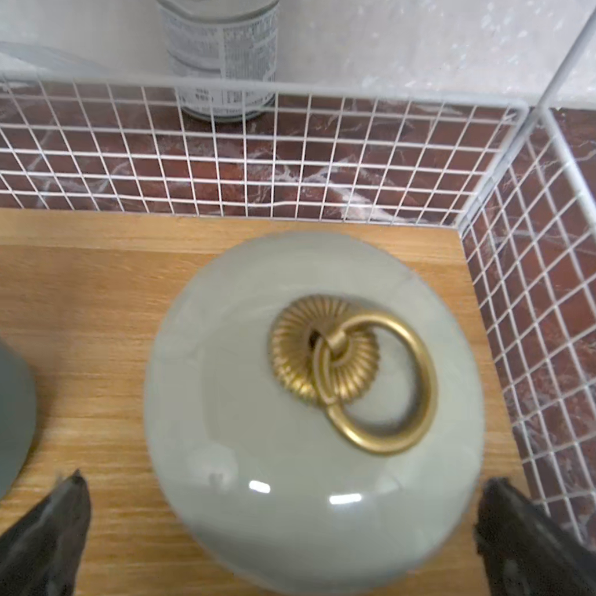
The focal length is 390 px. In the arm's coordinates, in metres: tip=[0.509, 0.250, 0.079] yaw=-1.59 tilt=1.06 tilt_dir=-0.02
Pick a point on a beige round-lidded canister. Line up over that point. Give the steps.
Beige round-lidded canister: pixel (310, 419)
Where the gripper would land: (284, 494)
Error right in the picture ≈ 0.004 m
Error up in the picture ≈ 0.008 m
Picture right, in the arm's axes = (cos(yaw), sin(yaw)) = (cos(-1.59), sin(-1.59)) = (-0.019, -1.000)
Picture up, in the arm's axes = (-sin(yaw), cos(yaw)) = (1.000, -0.019)
Move = error right × picture right + error up × picture up = 0.004 × (-0.019, -1.000) + 0.008 × (1.000, -0.019) = (0.008, -0.004) m
New position = tip + move = (0.509, 0.250) + (0.008, -0.004) = (0.517, 0.246) m
Distance to move = √(0.008² + (-0.004)²) = 0.009 m
Already lined up (within 0.02 m)? 0.009 < 0.02, so yes
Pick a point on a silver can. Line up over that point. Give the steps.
Silver can: pixel (217, 33)
Where the gripper would land: (284, 494)
Error right in the picture ≈ -0.038 m
Error up in the picture ≈ 0.214 m
Picture right, in the arm's axes = (cos(yaw), sin(yaw)) = (cos(-1.59), sin(-1.59)) = (-0.019, -1.000)
Picture up, in the arm's axes = (-sin(yaw), cos(yaw)) = (1.000, -0.019)
Move = error right × picture right + error up × picture up = -0.038 × (-0.019, -1.000) + 0.214 × (1.000, -0.019) = (0.215, 0.034) m
New position = tip + move = (0.509, 0.250) + (0.215, 0.034) = (0.724, 0.284) m
Distance to move = √(0.215² + 0.034²) = 0.218 m
Already lined up (within 0.02 m)? 0.218 ≥ 0.02, so no
